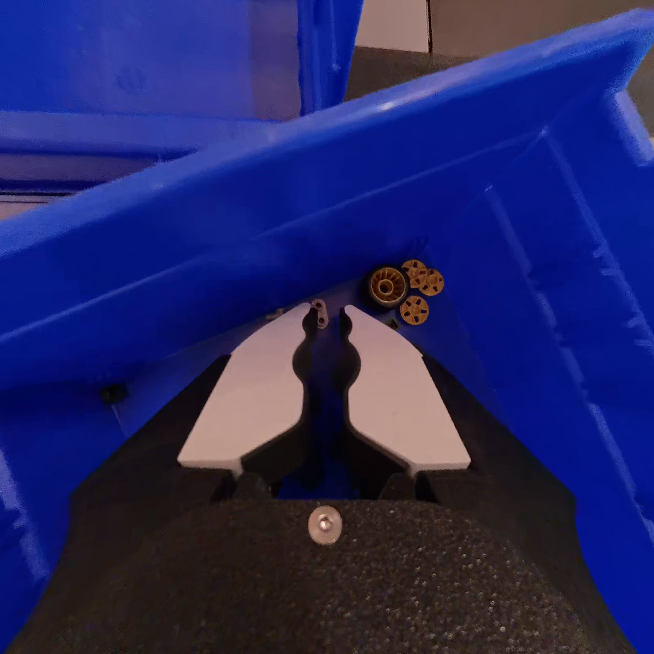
How much distance separates the camera from the point at (210, 104)? -> 157 millimetres
Which of the point at (354, 200) and the point at (276, 56) is at the front, depth-wise? -> the point at (354, 200)
Check if the point at (51, 502) is closer to camera than the point at (321, 206). Return a boolean. -> false
How far away does the point at (371, 180) sit from the point where this was shot? -> 75 millimetres
